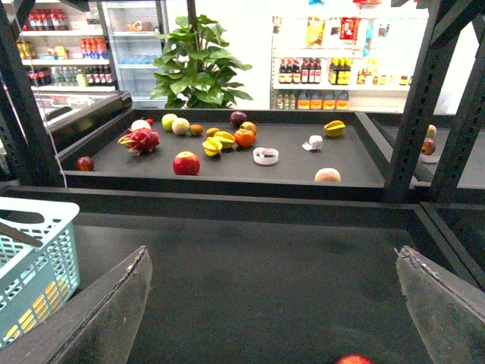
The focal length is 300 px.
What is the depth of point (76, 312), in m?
0.07
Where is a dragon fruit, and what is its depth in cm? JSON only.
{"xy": [142, 140], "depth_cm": 123.1}
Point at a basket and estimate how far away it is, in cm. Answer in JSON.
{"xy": [39, 277], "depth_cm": 50.5}
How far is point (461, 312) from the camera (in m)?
0.07
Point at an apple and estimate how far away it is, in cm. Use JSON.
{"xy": [186, 163], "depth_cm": 106.3}
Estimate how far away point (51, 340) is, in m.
0.06
